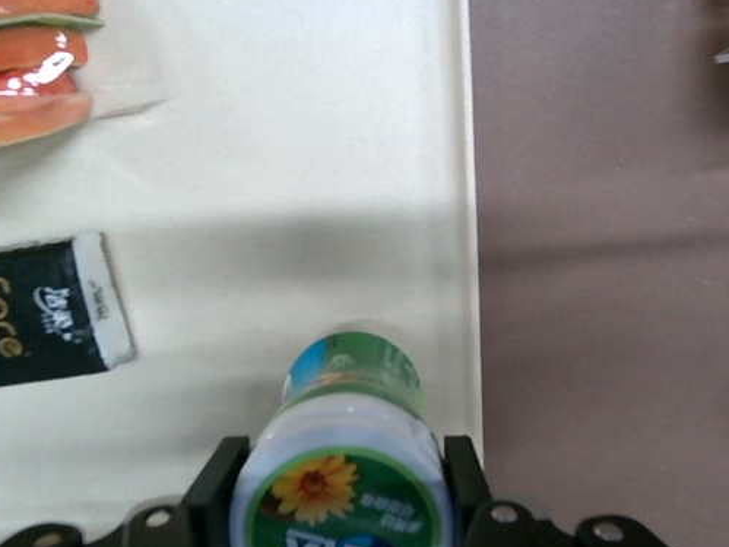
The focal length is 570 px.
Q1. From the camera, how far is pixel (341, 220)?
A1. 23.2 centimeters

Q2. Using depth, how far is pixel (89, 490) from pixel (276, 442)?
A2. 18.3 centimeters

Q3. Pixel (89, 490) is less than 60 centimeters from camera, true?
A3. yep

